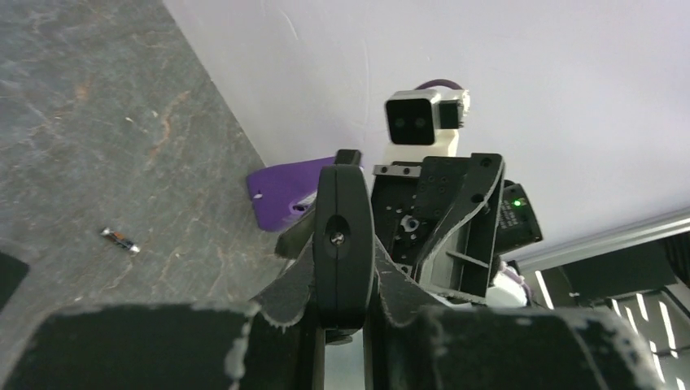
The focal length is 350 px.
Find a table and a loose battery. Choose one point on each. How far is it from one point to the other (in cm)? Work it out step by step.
Table: at (81, 122), depth: about 39.0 cm
Loose battery: at (120, 238), depth: about 37.7 cm
Difference across the image: about 13.9 cm
Depth difference = 39.0 - 37.7 = 1.3 cm
Straight-line distance = sqrt(difference across the image^2 + depth difference^2) = sqrt(13.9^2 + 1.3^2) = 14.0 cm
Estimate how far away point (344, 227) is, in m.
0.079
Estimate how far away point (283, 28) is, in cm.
65.4
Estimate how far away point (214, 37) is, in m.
0.679
